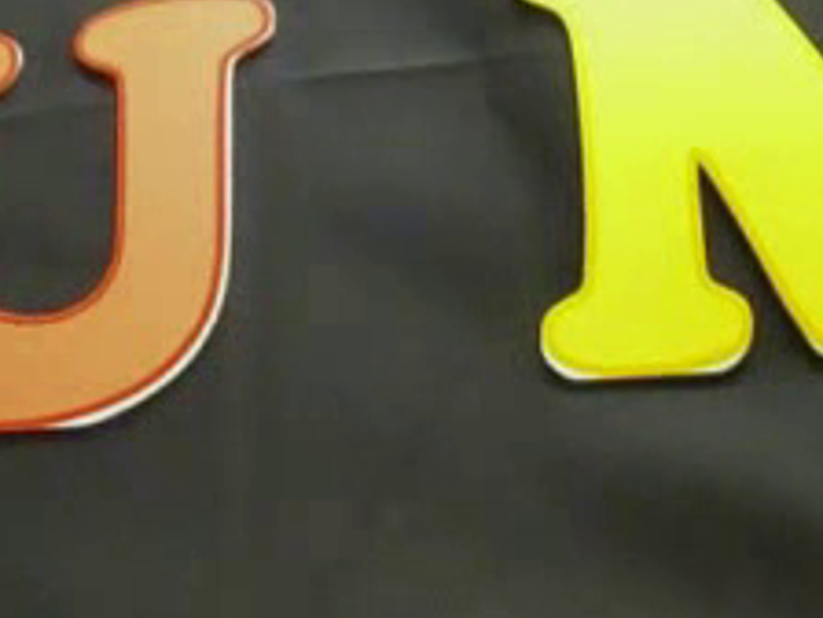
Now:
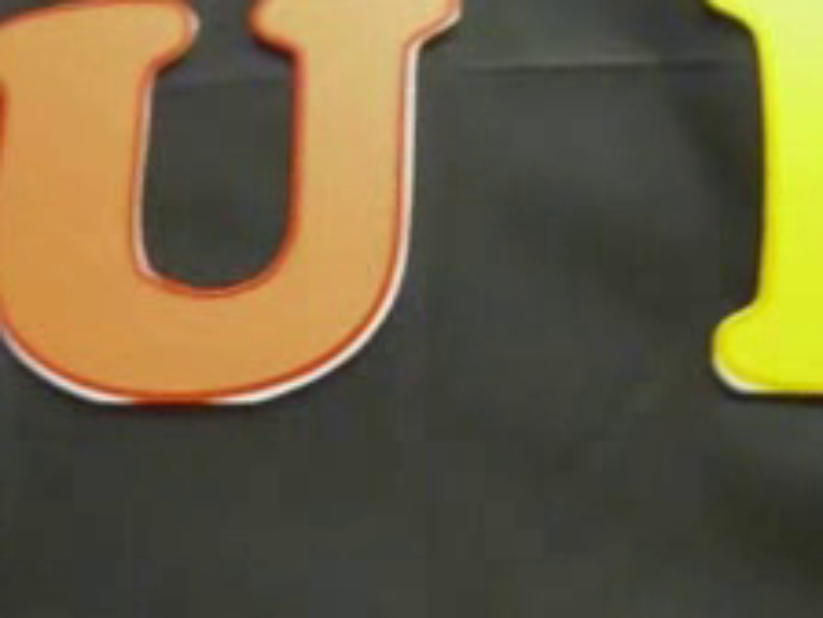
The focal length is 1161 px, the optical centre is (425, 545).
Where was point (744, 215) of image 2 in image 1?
[564, 202]
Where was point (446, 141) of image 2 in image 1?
[267, 152]
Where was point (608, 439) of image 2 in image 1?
[440, 438]
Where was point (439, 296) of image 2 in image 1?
[265, 305]
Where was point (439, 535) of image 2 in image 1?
[276, 546]
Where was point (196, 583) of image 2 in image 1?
[40, 609]
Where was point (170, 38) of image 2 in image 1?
out of view
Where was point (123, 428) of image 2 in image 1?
out of view
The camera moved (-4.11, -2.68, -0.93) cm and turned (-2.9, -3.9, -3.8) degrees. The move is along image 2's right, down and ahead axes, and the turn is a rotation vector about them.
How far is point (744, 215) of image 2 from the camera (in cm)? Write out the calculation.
In image 1: (564, 202)
Lens distortion: too large to triangulate
Depth ≈ 57.2 cm
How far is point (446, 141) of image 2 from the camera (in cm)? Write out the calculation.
In image 1: (267, 152)
Lens distortion: too large to triangulate
Depth ≈ 59.6 cm
